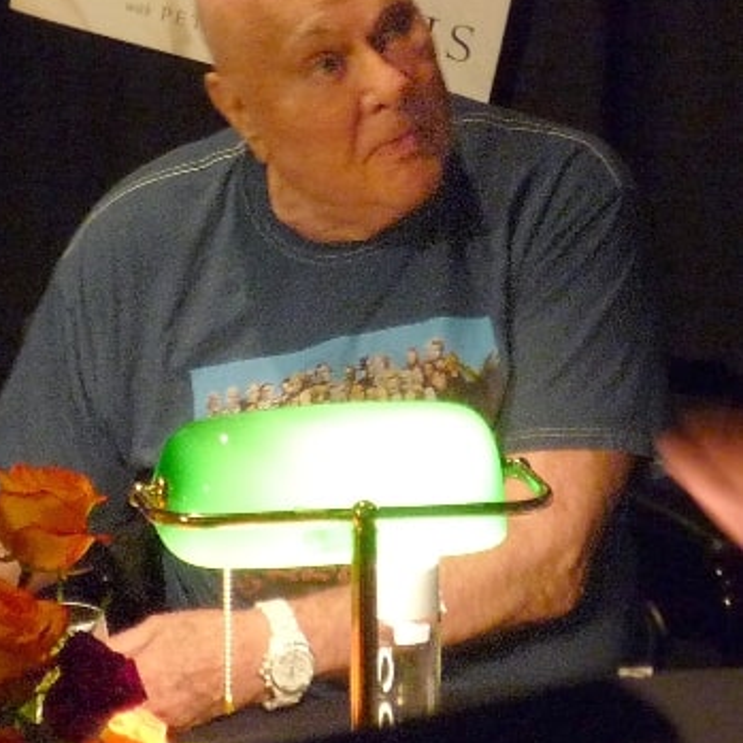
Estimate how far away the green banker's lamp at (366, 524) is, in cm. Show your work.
Endpoints: (131, 500), (548, 500)
Actual size: about 36.6 cm
Apparent size = 548 - 131 = 417 px
Focal length: about 3360 px
Distance from the camera = focal length * actual size / apparent size = 3360 * 36.6 / 417 = 294.9 cm
